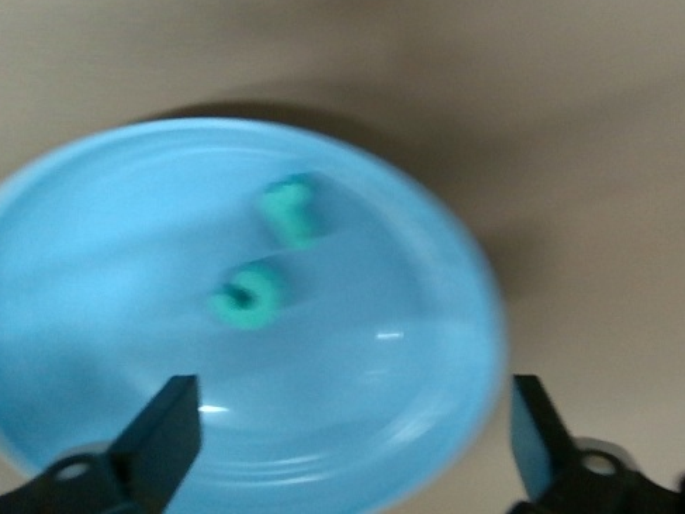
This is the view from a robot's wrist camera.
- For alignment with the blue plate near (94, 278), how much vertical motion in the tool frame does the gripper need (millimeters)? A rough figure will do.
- up by 22 mm
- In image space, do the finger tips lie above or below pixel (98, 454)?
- above
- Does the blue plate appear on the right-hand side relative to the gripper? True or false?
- false
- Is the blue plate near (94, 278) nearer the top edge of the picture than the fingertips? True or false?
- true
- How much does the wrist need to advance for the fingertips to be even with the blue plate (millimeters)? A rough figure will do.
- 43 mm
